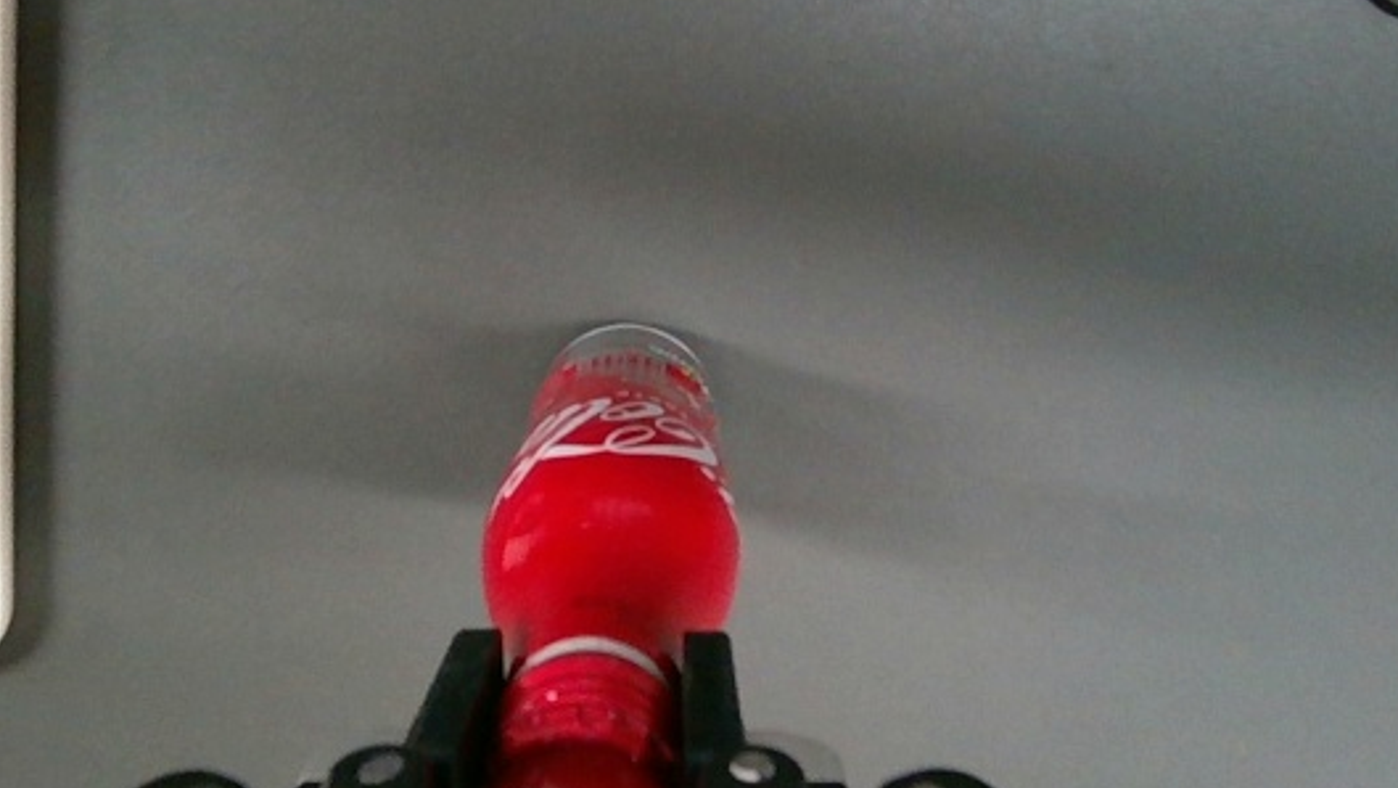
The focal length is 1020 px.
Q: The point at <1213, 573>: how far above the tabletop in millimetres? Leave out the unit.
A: 0
